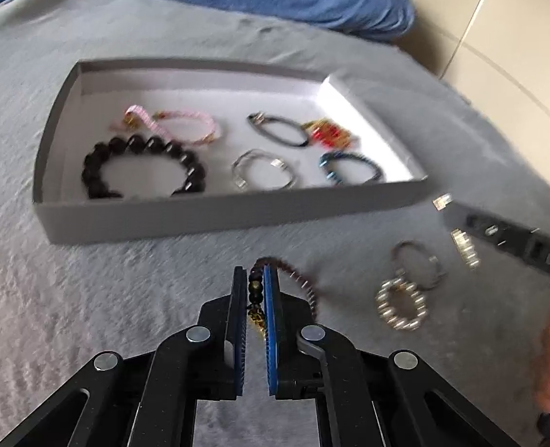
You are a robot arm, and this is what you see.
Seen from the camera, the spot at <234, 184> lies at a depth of 8.3 inches.
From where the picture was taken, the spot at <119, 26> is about 14.8 inches away.
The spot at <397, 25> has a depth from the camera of 32.5 inches.
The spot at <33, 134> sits 7.0 inches from the camera.
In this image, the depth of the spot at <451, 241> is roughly 10.0 inches.
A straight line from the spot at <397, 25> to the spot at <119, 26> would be 35.9 inches long.
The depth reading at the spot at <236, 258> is 6.9 inches.
